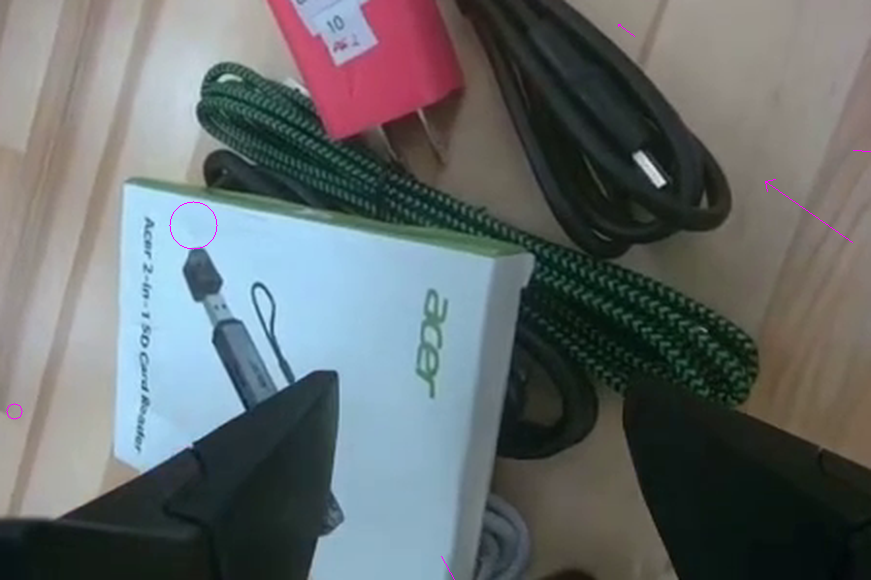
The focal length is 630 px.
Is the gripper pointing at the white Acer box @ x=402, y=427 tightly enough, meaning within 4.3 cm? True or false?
true
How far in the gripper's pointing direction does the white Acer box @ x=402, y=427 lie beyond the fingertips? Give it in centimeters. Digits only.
1.4
